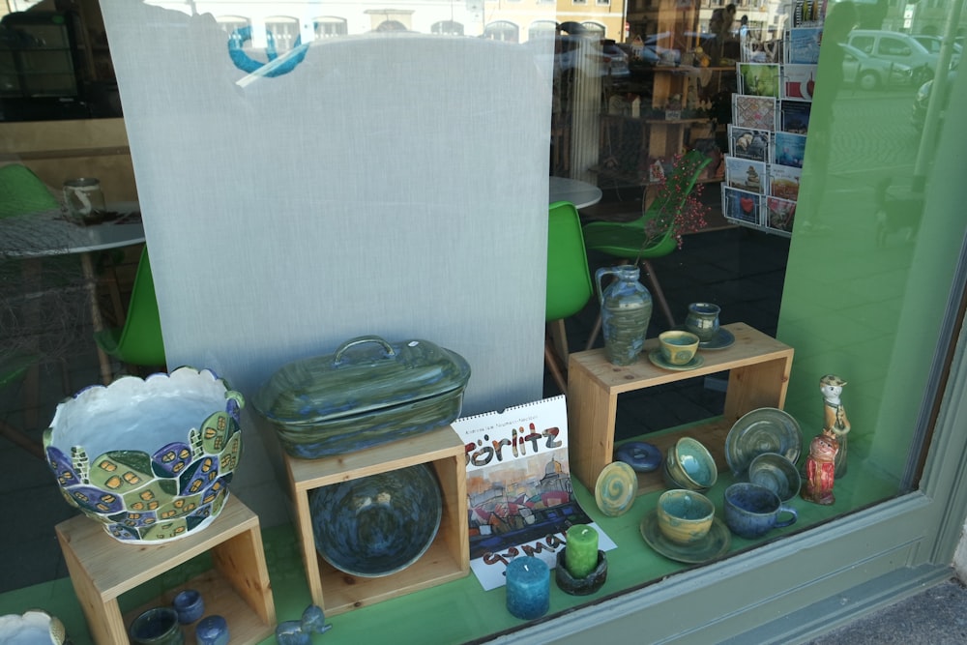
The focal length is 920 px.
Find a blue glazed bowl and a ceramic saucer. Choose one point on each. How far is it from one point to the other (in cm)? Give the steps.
Blue glazed bowl: pixel (377, 520), depth ≈ 164.3 cm
Ceramic saucer: pixel (684, 550), depth ≈ 172.6 cm
Gap across the image ≈ 56.9 cm
Depth gap = 172.6 − 164.3 = 8.3 cm
Total distance = √(gap across the image² + depth gap²) = √(56.9² + 8.3²) = 57.5 cm
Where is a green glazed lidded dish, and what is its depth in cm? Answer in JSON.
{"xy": [363, 395], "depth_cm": 145.4}
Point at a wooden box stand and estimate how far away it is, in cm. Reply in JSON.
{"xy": [610, 381], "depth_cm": 176.4}
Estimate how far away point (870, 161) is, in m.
1.941
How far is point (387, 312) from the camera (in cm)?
164.5
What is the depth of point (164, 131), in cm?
141.5
